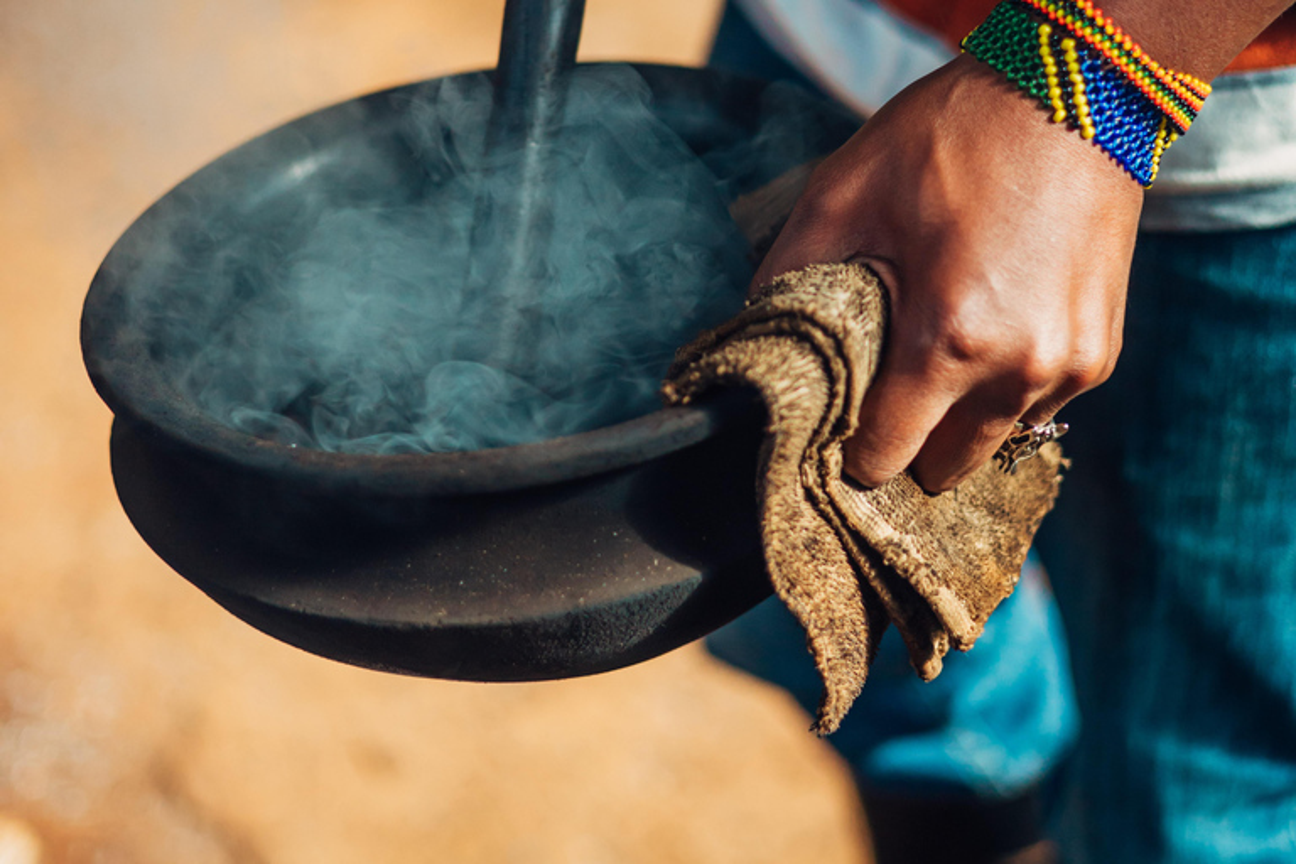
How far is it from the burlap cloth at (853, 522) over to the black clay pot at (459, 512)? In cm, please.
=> approximately 10.1 centimeters
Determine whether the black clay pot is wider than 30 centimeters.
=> no
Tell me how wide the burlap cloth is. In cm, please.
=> approximately 10.6 centimeters
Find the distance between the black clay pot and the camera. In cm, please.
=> approximately 36.2 centimeters
